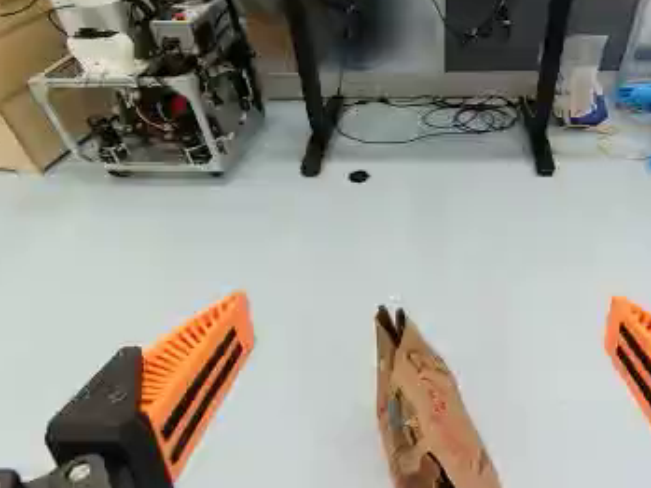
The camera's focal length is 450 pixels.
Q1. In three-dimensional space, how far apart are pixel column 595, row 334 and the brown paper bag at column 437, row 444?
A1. 0.62 m

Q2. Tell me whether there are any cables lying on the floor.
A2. Yes, near the desk legs.

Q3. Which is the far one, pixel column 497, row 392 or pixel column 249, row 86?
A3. pixel column 249, row 86

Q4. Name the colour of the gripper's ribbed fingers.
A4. Orange with black strips.

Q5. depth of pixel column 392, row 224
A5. 1.49 m

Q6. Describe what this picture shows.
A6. A gripper's two orange fingers reach over a pale floor towards a crumpled brown paper or cardboard item, with black desk legs, tangled cables and a wheeled machine in the background.

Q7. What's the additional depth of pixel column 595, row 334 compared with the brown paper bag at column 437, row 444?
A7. 0.34 m

